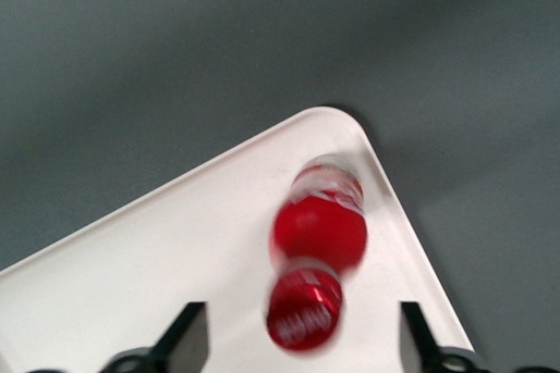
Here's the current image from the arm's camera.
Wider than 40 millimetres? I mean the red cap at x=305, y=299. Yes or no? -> No
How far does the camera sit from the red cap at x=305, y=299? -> 149 millimetres
